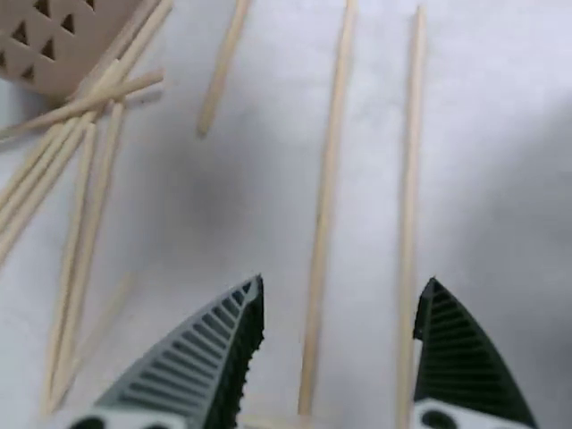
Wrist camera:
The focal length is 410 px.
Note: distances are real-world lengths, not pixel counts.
**Question:** distance from pixel (483, 98) to pixel (243, 274)?
**Answer:** 13.1 cm.

**Question:** Determine whether pixel (83, 298) is located at a distance greater than 40 cm from the camera. Answer yes or no.
**Answer:** No.

**Question:** What's the distance to pixel (382, 264) from the camera position?
**Answer:** 18.0 cm.

**Question:** From where this photo was taken, how far away is pixel (243, 274)?
**Answer:** 19.2 cm.

**Question:** How far is it from pixel (382, 264) over to pixel (471, 81)?
**Answer:** 8.7 cm.

**Question:** Pixel (471, 81) — depth?
**Answer:** 17.5 cm.

**Question:** Between pixel (228, 69) and pixel (471, 222), how far is it?
**Answer:** 12.9 cm.

